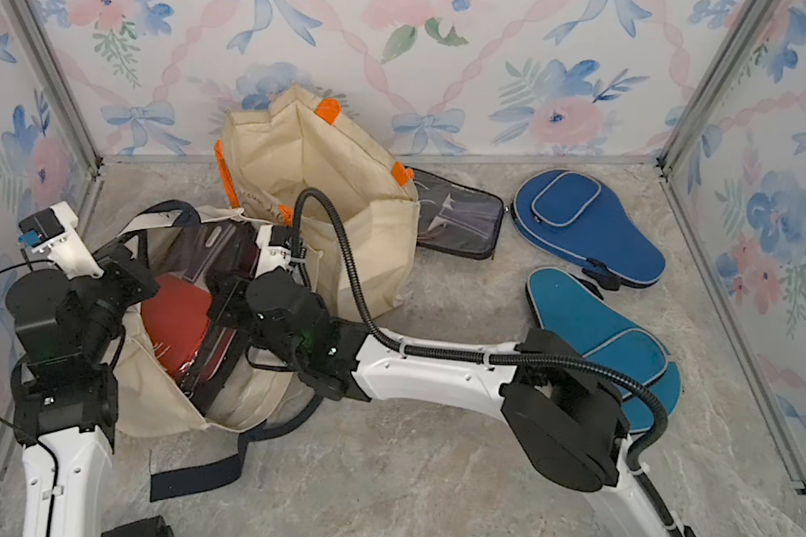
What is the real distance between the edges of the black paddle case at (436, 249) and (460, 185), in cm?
15.8
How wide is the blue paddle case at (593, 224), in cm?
16.6
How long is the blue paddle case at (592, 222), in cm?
28.6
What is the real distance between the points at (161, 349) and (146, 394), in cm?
6.6
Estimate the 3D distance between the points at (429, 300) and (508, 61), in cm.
45.7
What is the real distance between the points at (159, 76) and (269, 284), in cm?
61.5
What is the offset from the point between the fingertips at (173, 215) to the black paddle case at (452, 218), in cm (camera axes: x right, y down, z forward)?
40.7, 0.0, 36.1
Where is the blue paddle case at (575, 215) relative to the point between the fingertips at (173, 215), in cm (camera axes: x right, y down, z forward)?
62.3, -0.5, 33.9
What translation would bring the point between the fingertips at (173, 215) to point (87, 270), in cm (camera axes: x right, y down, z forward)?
-6.7, 5.9, -9.3
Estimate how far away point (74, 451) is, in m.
0.51
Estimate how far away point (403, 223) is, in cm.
86.9
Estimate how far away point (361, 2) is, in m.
1.01
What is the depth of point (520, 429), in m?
0.51
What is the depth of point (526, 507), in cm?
82.4
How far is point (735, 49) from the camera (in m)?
1.03
